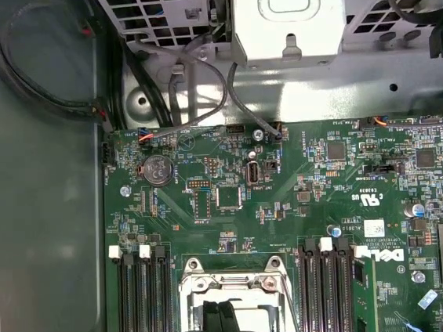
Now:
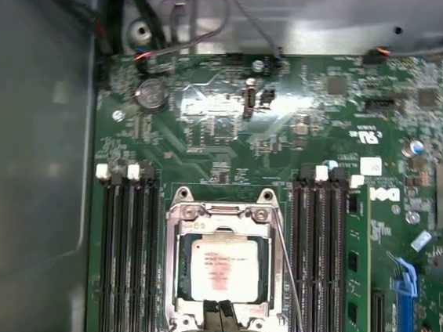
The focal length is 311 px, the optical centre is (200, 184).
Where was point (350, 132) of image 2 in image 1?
[352, 196]
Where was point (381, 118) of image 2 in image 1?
[382, 180]
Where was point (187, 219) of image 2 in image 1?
[199, 291]
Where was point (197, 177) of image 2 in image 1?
[205, 247]
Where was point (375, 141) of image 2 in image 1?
[377, 203]
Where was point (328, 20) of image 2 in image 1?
[325, 80]
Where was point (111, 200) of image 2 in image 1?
[125, 274]
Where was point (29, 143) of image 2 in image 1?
[46, 253]
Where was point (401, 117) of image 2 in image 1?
[401, 178]
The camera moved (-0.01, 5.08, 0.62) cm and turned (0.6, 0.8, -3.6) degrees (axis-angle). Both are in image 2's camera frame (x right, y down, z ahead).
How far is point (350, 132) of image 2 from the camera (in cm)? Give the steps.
In image 1: (352, 196)
Lens distortion: small
With the camera's turn undone = (352, 196) rotated by (-0.6, -0.8, 3.6) degrees = (346, 208)
Disparity in y = 208 - 132 = 76 px
Pixels from centre = 208 - 184 = 24 px
Depth = (focal length * move down - pixels from centre * move ahead) / disparity = (311 * 5.08 - 24 * 0.62) / 76 = (1579.88 - 14.88) / 76 = 1565 / 76 = 20.6 cm
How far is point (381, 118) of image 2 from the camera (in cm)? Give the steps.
In image 1: (382, 180)
Lens distortion: small
With the camera's turn undone = (382, 180) rotated by (-0.6, -0.8, 3.6) degrees = (376, 194)
Disparity in y = 194 - 118 = 76 px
Pixels from centre = 194 - 184 = 10 px
Depth = (focal length * move down - pixels from centre * move ahead) / disparity = (311 * 5.08 - 10 * 0.62) / 76 = (1579.88 - 6.2) / 76 = 1573.68 / 76 = 20.7 cm
